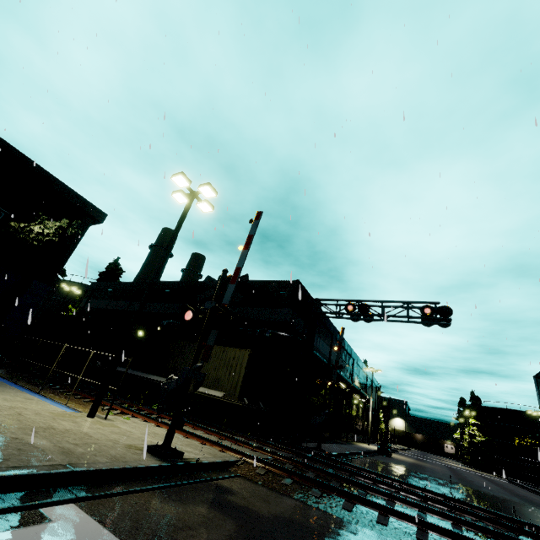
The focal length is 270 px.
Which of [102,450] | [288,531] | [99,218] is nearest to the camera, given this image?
[288,531]

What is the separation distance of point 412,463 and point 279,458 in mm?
27079

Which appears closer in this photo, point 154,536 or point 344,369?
point 154,536

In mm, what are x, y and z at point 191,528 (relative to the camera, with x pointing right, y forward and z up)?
(-1194, 4086, -3914)

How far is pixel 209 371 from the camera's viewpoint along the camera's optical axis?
15609mm

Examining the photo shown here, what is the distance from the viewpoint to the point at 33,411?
7688mm

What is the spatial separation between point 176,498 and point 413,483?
15.4m

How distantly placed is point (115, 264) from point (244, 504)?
1688 inches

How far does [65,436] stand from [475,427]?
7359 cm

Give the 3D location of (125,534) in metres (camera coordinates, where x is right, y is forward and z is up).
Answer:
(-1.89, 3.53, -3.45)

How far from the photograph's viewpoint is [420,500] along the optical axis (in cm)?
935

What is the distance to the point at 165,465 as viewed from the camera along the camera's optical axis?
5.83 meters

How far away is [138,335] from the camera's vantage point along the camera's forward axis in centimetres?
1994

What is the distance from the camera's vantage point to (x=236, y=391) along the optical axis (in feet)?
46.6

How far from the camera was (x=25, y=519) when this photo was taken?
3318 mm

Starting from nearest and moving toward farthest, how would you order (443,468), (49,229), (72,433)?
(72,433) < (49,229) < (443,468)

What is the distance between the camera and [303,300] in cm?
2259

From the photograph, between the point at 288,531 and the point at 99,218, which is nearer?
the point at 288,531

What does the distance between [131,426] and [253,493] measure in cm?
501

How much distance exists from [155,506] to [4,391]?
31.9 feet

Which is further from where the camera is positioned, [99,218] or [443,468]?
[443,468]

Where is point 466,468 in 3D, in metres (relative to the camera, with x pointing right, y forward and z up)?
(35.67, 49.09, -36.13)

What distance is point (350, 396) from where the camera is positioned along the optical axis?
117ft
